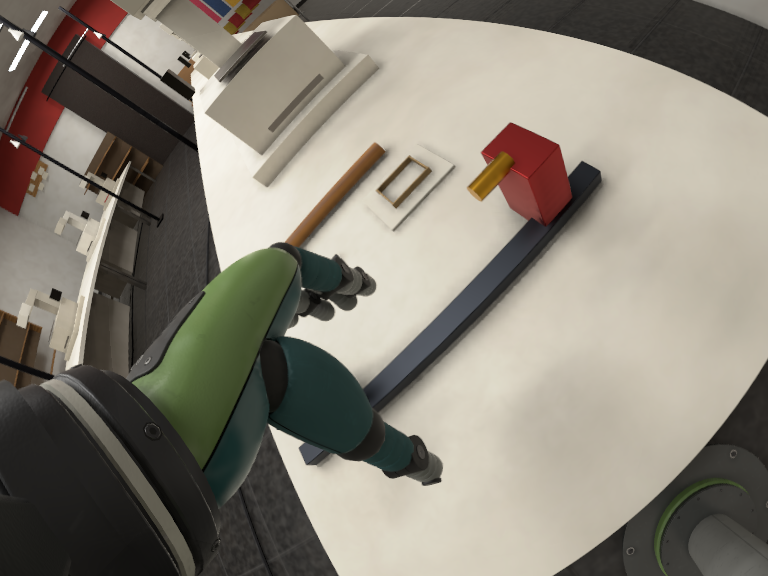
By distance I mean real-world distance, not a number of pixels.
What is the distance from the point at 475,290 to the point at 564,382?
0.544 ft

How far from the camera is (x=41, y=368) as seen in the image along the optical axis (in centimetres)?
385.8

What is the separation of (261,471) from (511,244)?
1787 millimetres

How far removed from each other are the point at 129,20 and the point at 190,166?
13.880 feet

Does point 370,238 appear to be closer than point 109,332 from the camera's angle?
Yes

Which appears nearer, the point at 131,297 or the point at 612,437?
the point at 612,437

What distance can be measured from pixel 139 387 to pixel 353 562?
519 millimetres

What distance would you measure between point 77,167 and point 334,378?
30.597 ft

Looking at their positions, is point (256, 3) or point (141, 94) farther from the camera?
point (141, 94)

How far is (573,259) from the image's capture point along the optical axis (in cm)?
41.2

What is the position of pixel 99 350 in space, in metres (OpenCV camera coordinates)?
(-3.018, 0.663, 2.827)

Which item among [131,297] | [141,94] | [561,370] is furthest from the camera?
[141,94]

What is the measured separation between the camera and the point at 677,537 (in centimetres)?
53.7

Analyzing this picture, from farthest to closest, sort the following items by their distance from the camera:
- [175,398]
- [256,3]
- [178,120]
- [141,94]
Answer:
[178,120] → [141,94] → [256,3] → [175,398]

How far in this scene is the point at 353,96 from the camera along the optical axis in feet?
2.914

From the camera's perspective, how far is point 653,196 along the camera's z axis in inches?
14.43

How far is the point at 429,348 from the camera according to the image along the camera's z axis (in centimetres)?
45.9

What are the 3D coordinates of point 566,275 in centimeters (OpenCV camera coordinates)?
(23.5, -1.6, 41.1)

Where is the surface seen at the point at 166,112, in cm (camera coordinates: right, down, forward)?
(-472.5, -381.2, 594.2)

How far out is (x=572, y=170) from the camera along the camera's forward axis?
0.452 m

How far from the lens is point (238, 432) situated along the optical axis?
73 millimetres

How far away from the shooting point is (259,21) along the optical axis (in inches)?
197.81

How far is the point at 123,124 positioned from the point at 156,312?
17.666 ft
